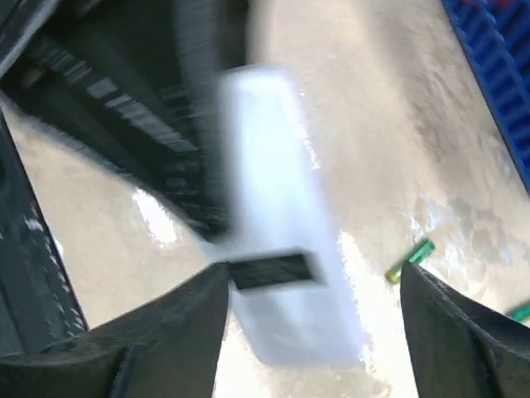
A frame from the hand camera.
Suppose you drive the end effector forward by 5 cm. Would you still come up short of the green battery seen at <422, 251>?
Yes.

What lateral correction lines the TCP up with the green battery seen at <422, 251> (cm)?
8.1 cm right.

